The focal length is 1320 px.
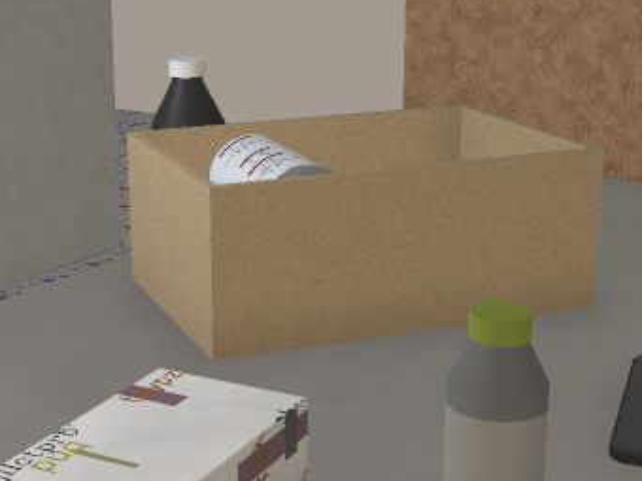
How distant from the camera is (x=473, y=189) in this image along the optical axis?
3.072 feet

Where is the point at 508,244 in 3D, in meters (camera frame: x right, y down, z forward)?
(0.133, 0.003, 0.960)

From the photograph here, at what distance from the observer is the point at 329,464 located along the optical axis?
0.738m

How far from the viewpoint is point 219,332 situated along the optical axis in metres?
0.886

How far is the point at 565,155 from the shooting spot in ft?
3.150

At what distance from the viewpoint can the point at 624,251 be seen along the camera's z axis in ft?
3.757

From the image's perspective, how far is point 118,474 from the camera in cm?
58.4

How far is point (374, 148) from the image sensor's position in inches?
43.92

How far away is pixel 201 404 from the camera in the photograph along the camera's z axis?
0.661m

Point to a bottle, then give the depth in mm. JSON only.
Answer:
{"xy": [495, 434], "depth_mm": 630}

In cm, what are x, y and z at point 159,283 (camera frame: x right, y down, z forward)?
(-12.2, 3.3, 99.1)
